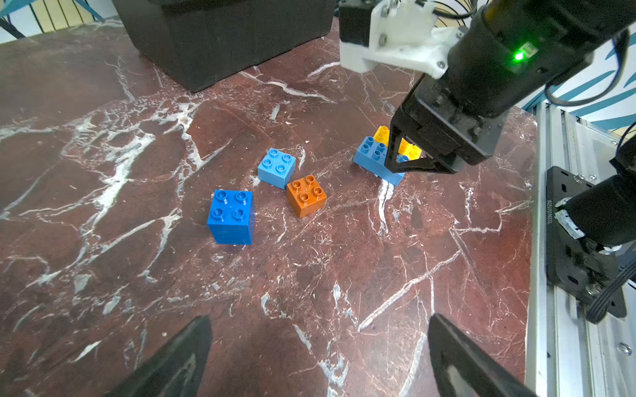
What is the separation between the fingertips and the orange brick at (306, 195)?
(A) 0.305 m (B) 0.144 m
B
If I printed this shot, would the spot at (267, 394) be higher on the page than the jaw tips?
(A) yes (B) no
B
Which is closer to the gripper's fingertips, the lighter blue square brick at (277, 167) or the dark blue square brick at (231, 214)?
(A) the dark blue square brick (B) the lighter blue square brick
A
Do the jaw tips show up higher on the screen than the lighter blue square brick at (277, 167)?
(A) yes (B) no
B
